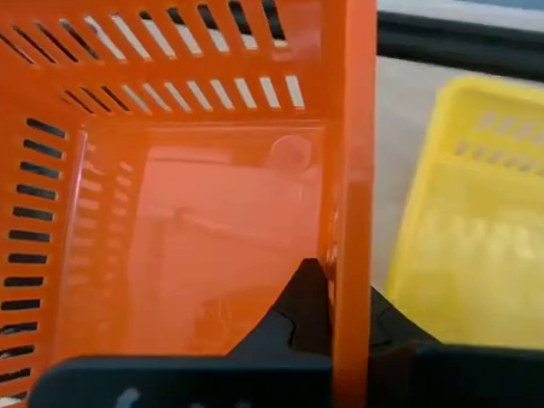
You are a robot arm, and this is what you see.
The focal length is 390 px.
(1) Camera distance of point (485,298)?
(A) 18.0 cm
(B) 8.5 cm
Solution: A
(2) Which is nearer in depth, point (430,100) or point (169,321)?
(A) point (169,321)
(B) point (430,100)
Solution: A
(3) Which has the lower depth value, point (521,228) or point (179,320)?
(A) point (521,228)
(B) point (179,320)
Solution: B
